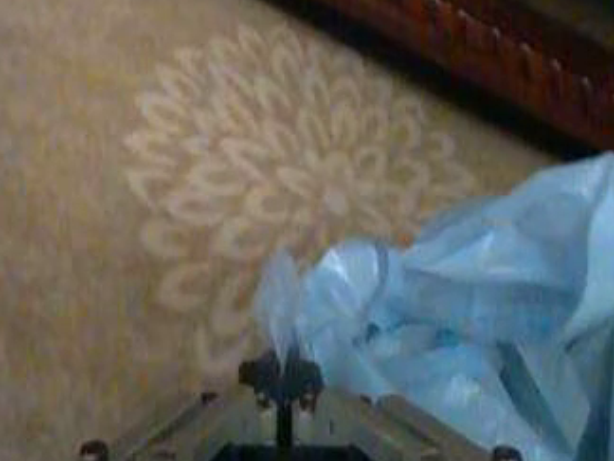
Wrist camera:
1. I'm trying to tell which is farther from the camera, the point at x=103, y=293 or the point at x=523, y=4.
the point at x=523, y=4
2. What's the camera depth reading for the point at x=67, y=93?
roughly 59.6 centimetres
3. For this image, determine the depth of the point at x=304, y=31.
roughly 81.4 centimetres
